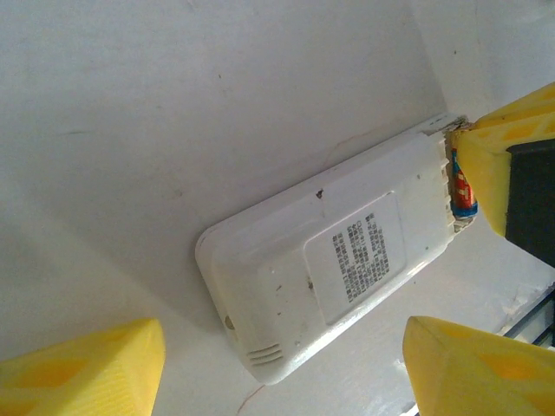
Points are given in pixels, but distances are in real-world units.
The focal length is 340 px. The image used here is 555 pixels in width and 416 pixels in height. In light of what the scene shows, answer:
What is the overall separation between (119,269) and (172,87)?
0.051 metres

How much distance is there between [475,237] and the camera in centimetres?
18.0

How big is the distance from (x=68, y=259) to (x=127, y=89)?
0.045m

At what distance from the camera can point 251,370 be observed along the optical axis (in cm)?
10.4

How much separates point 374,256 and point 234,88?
0.070m

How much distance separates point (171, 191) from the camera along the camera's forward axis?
0.095 metres

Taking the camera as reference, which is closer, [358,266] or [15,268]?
[15,268]

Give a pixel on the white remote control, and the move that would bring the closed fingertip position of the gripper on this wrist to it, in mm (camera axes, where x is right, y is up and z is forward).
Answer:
[338, 260], offset (18, 18, 14)

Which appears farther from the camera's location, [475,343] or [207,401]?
[207,401]

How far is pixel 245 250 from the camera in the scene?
9.4 cm

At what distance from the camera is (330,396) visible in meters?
0.143

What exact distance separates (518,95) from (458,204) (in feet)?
0.292

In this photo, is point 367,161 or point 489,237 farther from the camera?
point 489,237

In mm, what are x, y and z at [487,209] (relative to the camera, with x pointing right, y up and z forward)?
(74, -1, 120)

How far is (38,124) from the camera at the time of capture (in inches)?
3.02

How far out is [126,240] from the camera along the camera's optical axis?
0.091 meters

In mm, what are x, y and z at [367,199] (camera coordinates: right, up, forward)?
(29, 2, 110)

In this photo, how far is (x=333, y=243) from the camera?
10.6cm
